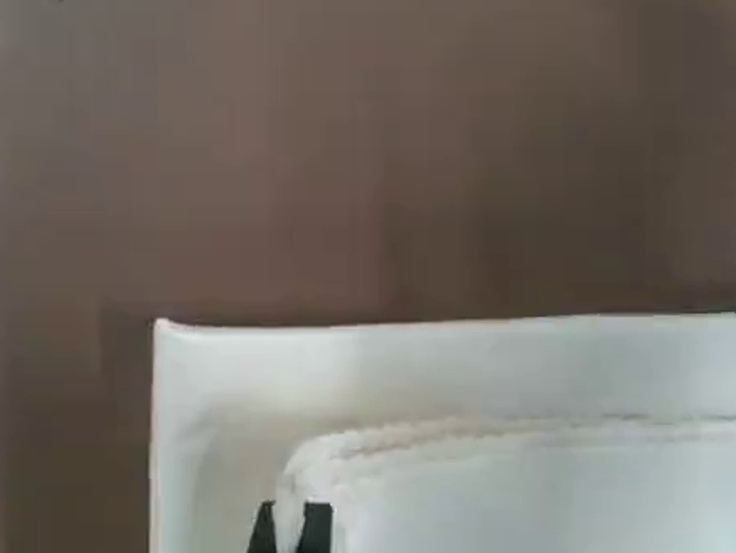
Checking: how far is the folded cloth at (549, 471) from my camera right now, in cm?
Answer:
Maybe 20.5 cm.
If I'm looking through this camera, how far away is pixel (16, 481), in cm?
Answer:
That's 18.6 cm.
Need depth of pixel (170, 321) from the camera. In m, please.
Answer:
0.201 m from the camera.
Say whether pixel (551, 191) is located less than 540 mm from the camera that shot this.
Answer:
Yep.
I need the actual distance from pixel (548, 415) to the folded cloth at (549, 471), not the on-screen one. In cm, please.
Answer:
approx 1.7 cm
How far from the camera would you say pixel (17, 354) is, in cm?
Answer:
It's about 19.1 cm away.
